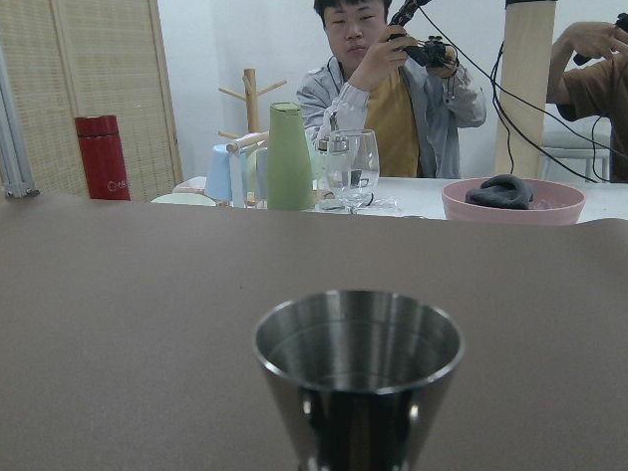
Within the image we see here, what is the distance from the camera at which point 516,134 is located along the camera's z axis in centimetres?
103.4

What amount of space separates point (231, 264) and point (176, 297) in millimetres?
76

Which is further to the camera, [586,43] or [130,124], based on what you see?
[130,124]

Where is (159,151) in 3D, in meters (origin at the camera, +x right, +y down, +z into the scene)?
(-0.625, -0.340, 1.887)

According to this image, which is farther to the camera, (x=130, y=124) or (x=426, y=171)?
(x=130, y=124)

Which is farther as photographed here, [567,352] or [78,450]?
[567,352]

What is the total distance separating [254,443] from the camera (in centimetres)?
23.1

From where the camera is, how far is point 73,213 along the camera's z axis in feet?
2.15

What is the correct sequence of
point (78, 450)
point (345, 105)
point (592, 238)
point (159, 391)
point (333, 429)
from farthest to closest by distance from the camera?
point (345, 105), point (592, 238), point (159, 391), point (78, 450), point (333, 429)

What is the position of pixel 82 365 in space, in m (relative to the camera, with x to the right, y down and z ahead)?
(-0.151, 0.085, 0.302)

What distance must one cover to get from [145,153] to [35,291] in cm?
150.0

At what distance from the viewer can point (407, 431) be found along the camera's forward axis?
93 millimetres

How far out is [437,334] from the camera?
0.11m

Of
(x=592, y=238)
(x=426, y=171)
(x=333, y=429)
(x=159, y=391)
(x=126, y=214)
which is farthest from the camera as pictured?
(x=426, y=171)

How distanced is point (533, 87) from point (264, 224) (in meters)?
0.76

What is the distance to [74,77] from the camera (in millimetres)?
1492

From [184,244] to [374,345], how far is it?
41.7 cm

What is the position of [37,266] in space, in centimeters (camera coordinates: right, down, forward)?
(-28.0, 3.1, 47.0)

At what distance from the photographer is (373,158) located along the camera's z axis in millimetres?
662

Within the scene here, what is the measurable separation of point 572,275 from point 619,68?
1.17 m

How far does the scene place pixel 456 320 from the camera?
33.5 cm

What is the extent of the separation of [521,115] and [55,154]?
4.380ft

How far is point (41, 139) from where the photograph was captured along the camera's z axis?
54.90 inches
